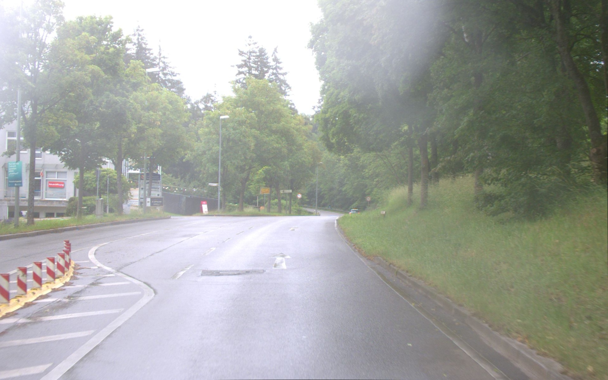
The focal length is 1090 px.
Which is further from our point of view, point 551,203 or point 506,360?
point 551,203

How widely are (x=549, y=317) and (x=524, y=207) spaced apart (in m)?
11.0

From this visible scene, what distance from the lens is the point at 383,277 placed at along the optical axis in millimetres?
18270

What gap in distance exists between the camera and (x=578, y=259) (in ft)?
49.1

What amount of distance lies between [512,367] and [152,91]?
1616 inches

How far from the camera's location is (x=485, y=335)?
10.5 m

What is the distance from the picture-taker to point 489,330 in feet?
34.4

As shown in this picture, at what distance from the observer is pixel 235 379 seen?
334 inches

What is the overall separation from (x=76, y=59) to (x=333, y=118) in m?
23.5

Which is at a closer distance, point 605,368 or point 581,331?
point 605,368

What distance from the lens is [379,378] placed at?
866cm

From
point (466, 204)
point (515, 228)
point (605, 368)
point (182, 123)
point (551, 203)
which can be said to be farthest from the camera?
point (182, 123)

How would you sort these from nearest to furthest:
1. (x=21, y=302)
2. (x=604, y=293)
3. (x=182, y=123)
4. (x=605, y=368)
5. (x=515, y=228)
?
(x=605, y=368) → (x=604, y=293) → (x=21, y=302) → (x=515, y=228) → (x=182, y=123)

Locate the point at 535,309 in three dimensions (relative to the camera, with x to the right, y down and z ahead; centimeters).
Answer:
(225, 118, 1049)

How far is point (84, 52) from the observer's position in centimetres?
4047

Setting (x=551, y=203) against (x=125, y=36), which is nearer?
(x=551, y=203)

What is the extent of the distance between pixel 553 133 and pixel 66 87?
73.6ft

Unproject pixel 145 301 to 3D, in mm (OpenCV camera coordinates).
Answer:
(-2088, 1532, 14499)

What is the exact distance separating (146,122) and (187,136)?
10136 mm

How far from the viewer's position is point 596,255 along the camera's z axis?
49.6ft

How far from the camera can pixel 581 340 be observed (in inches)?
359

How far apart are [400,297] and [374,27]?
14562mm

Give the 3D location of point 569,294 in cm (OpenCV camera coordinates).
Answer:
(295, 118, 1199)
